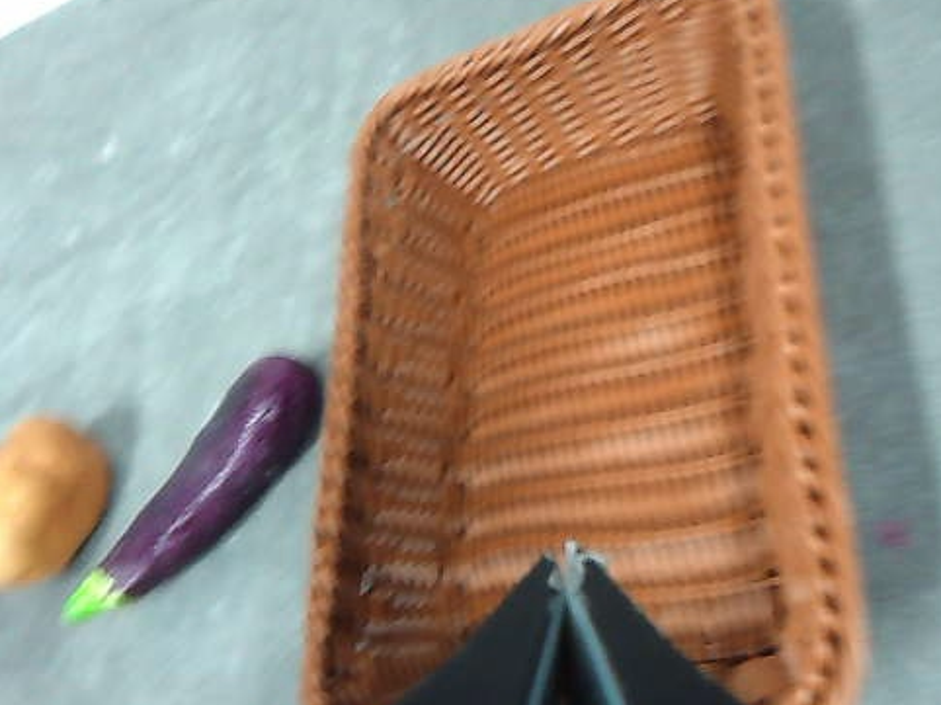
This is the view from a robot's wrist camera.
Between the eggplant and the potato, which lies closer to the gripper fingers? The eggplant.
pointing line of jaws within 10 millimetres of the basket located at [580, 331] No.
How far forward of the tool tip is the basket, along the tool axis? (Unit: mm) About 231 millimetres.
